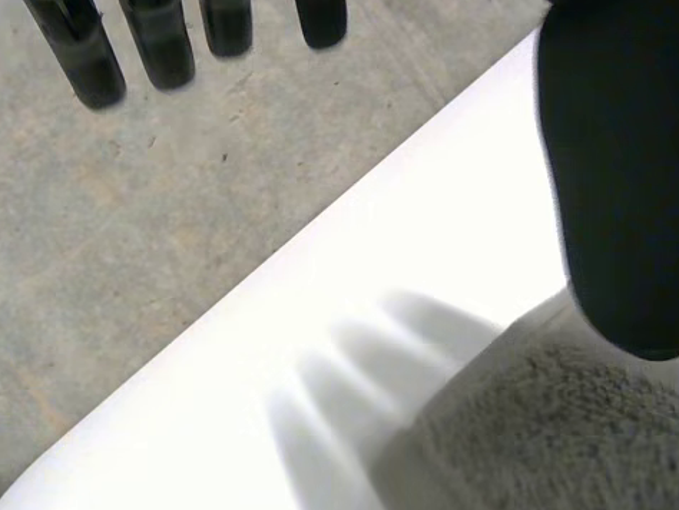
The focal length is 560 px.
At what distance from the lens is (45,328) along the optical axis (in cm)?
49.4

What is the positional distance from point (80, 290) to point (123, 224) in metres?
0.070

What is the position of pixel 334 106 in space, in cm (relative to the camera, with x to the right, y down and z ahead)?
(-0.5, -14.5, 54.3)

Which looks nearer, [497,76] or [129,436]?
[129,436]

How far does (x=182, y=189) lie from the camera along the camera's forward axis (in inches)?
20.14

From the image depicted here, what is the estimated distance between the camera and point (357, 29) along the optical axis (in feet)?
1.768

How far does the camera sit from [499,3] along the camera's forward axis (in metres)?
0.579

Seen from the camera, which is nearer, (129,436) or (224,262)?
(129,436)

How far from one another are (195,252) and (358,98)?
21.8 cm

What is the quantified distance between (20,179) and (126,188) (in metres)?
0.086

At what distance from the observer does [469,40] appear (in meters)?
0.575

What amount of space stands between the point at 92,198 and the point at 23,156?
2.53 inches

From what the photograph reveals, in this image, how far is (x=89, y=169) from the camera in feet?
1.593

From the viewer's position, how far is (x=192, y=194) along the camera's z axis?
0.515m

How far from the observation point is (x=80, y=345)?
50.6 centimetres

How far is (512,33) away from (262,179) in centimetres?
30.9

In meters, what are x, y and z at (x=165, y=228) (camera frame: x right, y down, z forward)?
(-0.159, -0.024, 0.512)

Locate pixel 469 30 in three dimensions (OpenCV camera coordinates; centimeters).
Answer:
(13.4, -23.2, 57.3)

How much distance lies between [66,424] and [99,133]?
0.265 metres

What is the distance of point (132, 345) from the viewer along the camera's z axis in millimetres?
519
